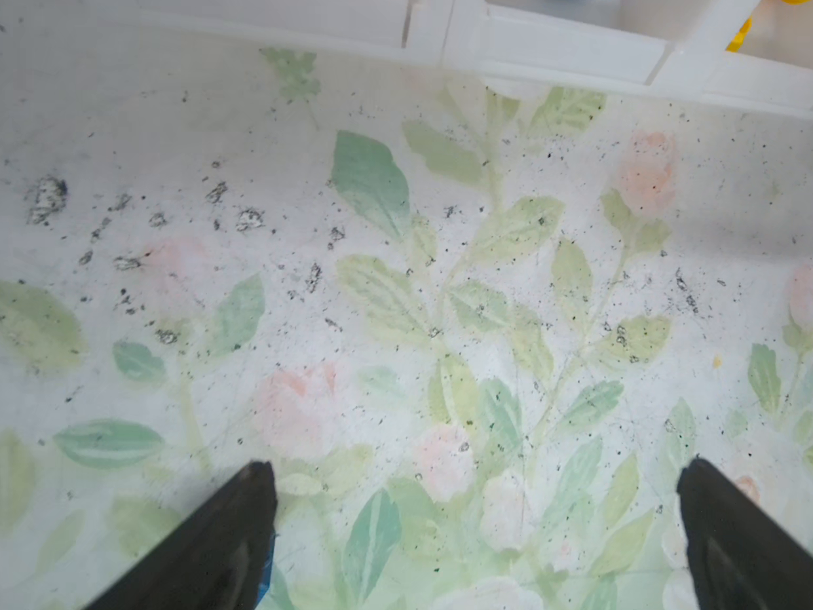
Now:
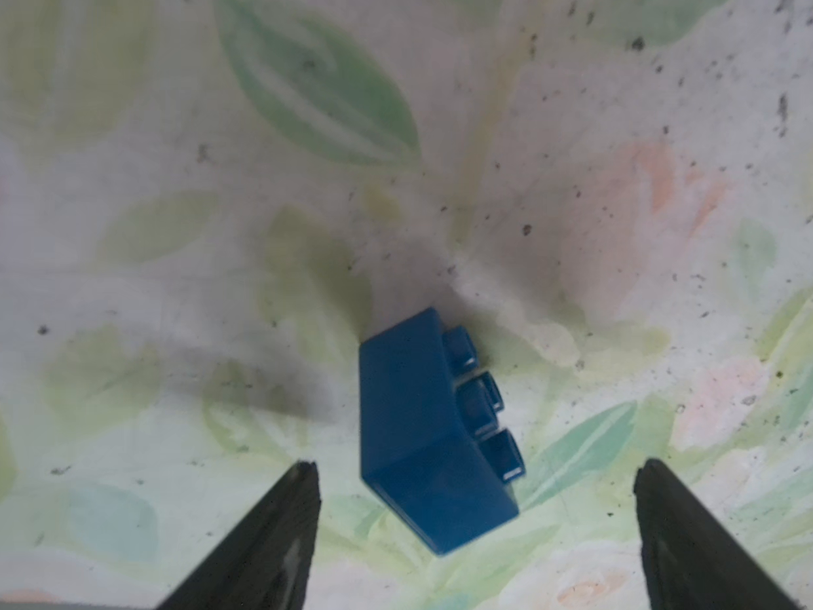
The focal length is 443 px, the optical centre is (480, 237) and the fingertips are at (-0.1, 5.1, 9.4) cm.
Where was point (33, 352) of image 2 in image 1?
out of view
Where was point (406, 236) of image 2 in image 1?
[179, 478]
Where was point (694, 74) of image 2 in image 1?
[273, 339]
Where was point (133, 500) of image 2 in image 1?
out of view
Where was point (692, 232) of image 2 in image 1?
[333, 391]
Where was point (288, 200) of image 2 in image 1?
[115, 493]
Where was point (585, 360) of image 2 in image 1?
[326, 482]
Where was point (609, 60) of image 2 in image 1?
[228, 359]
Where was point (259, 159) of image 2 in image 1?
[95, 484]
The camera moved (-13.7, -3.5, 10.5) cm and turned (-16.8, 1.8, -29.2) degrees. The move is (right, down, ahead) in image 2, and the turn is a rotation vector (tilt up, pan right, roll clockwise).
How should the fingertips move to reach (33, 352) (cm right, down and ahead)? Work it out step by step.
Same point in image 1: out of view, so can't triangulate
Depth ~ 8.5 cm
Right of the camera = (x - centre x) * depth / focal length = (33 - 480) * 8.5 / 443 = -8.6 cm
Down from the camera = (y - centre y) * depth / focal length = (352 - 237) * 8.5 / 443 = 2.2 cm
Offset = (right, down, depth) - fingertips = (-8.6, 2.2, 8.5) - (-0.1, 5.1, 9.4) = (-8.5, -2.9, -0.9) cm
Between the fingers? no
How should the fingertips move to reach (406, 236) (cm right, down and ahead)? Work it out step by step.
Same point in image 1: (179, 478)
Lens distortion: small
Corrected for the turn = (179, 478) rotated by (16.8, -1.8, 29.2) degrees = (131, 171)
Shift in x = 131 - 406 = -275 px
Pixels from centre = 131 - 480 = -349 px
Depth = (focal length * move right - pixels from centre * move ahead) / shift = (443 * (-13.7) - (-349) * 10.5) / (-275) = (-6069.1 - (-3664.5)) / (-275) = -2404.6 / (-275) = 8.7 cm
Right of the camera = (x - centre x) * depth / focal length = (406 - 480) * 8.7 / 443 = -1.5 cm
Down from the camera = (y - centre y) * depth / focal length = (236 - 237) * 8.7 / 443 = 0.0 cm
Offset = (right, down, depth) - fingertips = (-1.5, 0.0, 8.7) - (-0.1, 5.1, 9.4) = (-1.4, -5.1, -0.7) cm
Between the fingers? no
